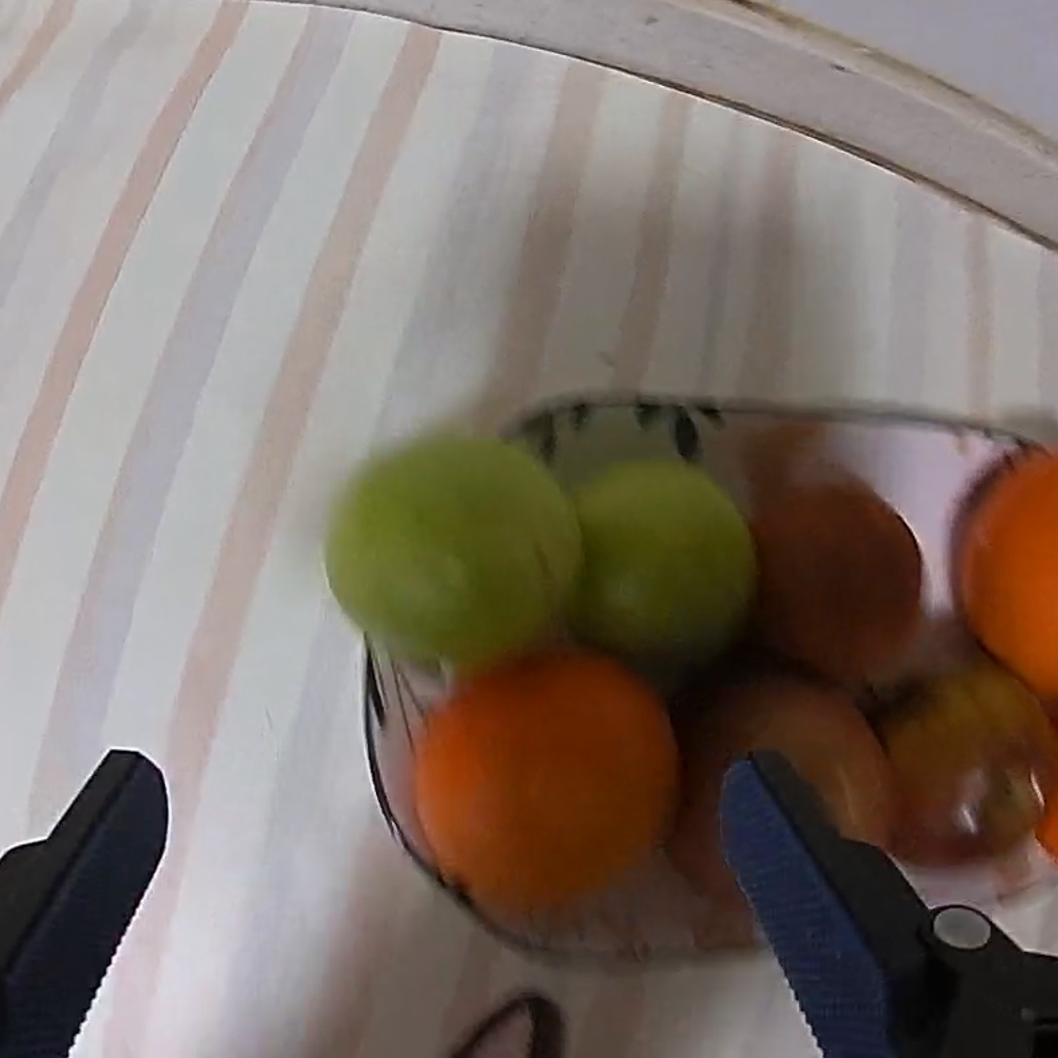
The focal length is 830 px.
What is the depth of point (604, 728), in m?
0.175
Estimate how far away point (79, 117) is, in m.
0.266
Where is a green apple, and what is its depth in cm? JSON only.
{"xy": [451, 551], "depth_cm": 16.1}
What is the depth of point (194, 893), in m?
0.223
